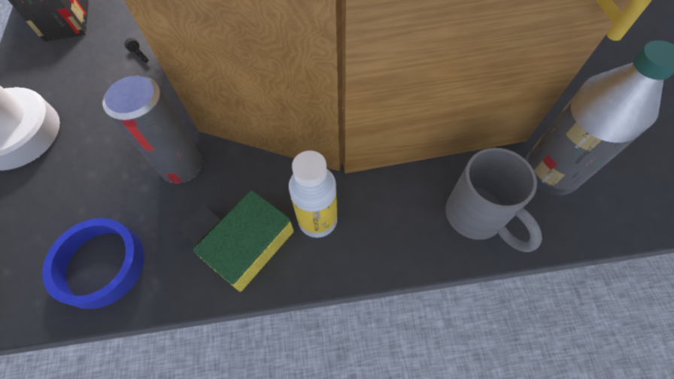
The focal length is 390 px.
The bolt at <135, 48> is at a depth of 560 millimeters.
The bottle at <314, 194> has a depth from the camera of 354 millimeters.
When the point at <602, 116> and the point at <583, 190> are compared by camera distance, the farther is the point at <583, 190>.
Out of the point at <579, 107> and the mug at <497, 186>, closest to the camera is the point at <579, 107>.
